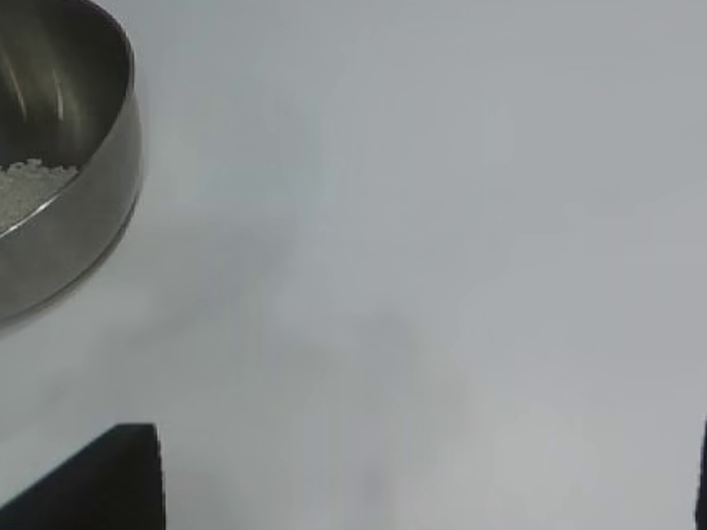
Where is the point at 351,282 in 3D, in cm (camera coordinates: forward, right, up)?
(39.9, -0.1, -0.8)

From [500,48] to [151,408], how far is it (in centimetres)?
30.1

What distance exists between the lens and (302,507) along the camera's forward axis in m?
0.33

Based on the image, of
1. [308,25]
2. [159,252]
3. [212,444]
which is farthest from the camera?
[308,25]

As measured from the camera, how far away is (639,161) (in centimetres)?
43.9

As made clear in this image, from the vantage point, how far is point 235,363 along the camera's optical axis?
37.4 cm

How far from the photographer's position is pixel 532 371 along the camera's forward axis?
358 mm

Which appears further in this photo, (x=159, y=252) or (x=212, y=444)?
(x=159, y=252)

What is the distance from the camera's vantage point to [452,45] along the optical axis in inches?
20.50

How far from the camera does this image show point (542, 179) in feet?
1.43

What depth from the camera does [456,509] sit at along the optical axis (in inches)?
12.62

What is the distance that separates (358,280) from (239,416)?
0.282 ft

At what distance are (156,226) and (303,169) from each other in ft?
0.27

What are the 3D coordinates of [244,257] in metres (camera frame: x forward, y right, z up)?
(0.416, -0.053, 0.004)

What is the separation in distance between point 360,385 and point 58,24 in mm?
252

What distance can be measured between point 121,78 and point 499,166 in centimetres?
19.4

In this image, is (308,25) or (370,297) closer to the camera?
(370,297)

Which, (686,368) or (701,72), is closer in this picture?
(686,368)

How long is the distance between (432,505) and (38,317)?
0.20 meters

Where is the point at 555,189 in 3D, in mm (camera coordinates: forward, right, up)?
(431, 104, 39)

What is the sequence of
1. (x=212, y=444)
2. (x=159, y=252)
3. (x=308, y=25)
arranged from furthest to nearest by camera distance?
(x=308, y=25) > (x=159, y=252) > (x=212, y=444)

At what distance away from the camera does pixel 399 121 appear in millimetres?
476

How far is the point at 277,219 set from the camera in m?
0.43
